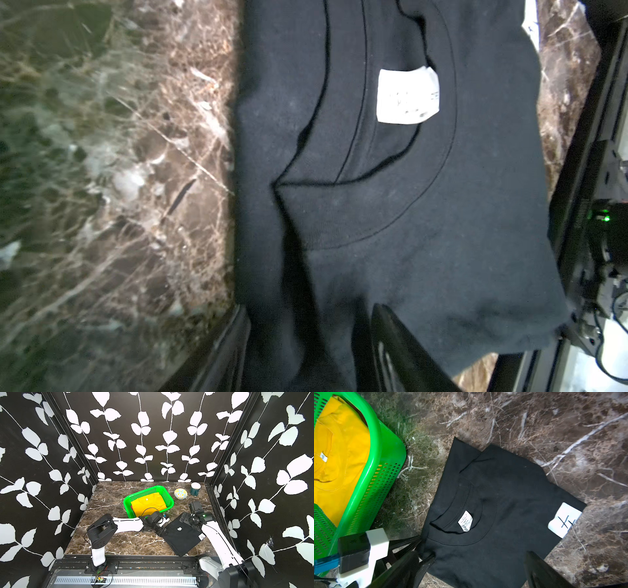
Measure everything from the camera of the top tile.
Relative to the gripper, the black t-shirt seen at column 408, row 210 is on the right.
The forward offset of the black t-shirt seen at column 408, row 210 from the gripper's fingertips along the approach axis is 32 millimeters.
